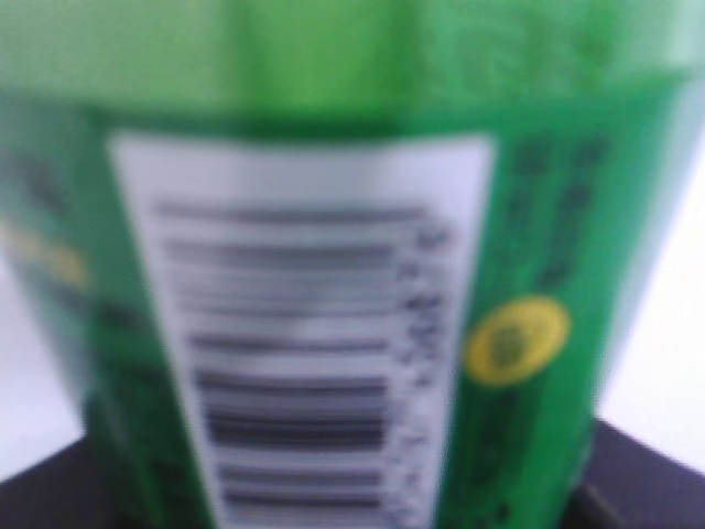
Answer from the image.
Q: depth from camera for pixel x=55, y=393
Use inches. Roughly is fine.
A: 6 in
